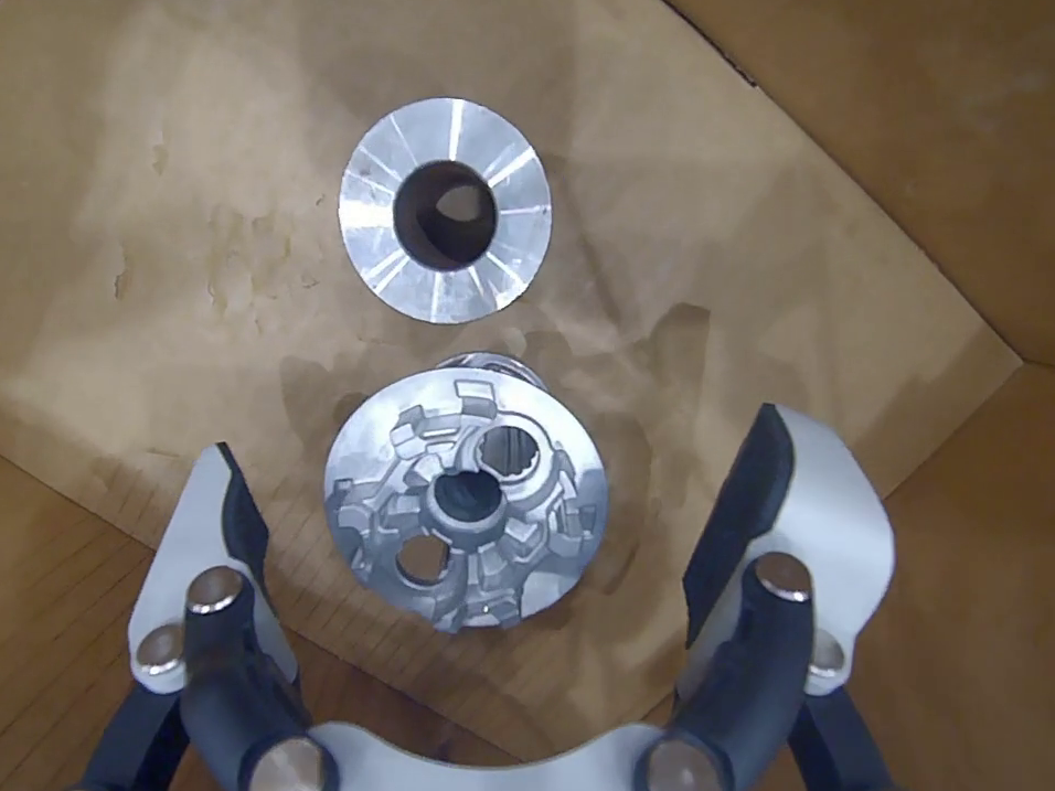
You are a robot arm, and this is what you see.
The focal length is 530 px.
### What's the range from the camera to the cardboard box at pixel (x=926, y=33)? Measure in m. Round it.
0.07 m, roughly.

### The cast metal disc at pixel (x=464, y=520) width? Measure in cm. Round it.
It's about 5 cm across.

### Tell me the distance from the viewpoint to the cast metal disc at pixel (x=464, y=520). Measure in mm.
105 mm or so.

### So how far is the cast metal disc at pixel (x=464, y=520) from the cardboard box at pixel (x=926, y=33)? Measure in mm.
Around 112 mm, point to point.

